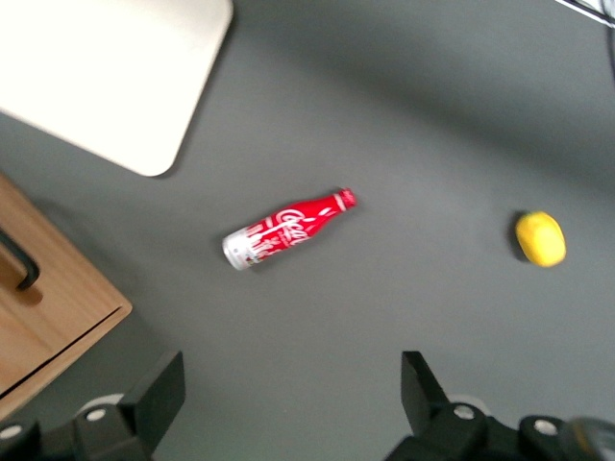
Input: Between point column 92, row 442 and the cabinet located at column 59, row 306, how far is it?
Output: 44.3 centimeters
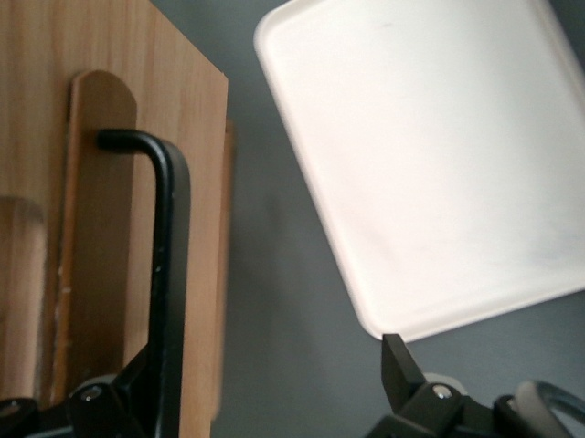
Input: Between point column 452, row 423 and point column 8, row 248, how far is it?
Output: 14.2 centimeters
